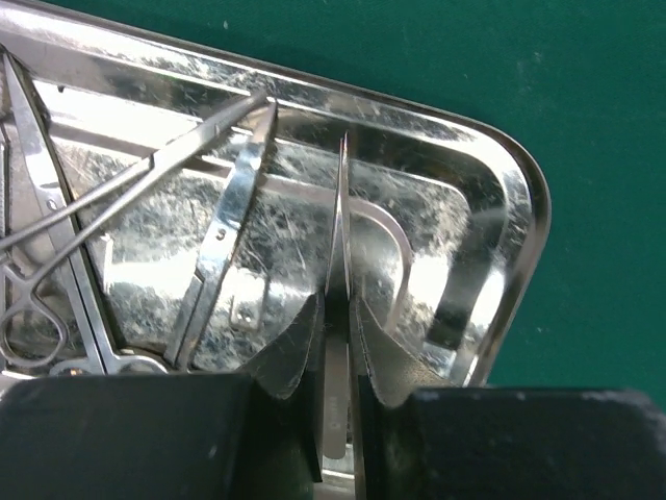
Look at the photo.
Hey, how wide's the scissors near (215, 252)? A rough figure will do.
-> 1 cm
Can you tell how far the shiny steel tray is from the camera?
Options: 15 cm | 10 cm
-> 15 cm
